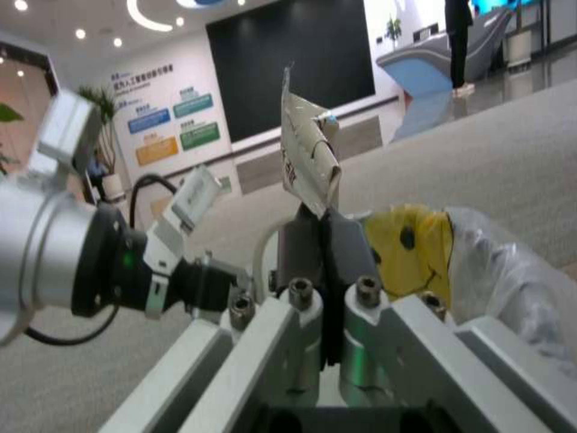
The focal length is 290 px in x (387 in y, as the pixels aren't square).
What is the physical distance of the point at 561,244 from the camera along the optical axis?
2.687 feet

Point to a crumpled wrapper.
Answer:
(308,159)

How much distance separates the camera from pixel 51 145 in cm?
19.1

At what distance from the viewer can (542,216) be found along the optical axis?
3.167 ft

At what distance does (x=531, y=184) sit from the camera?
46.58 inches

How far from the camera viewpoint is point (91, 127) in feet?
0.691

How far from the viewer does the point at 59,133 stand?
0.634 feet
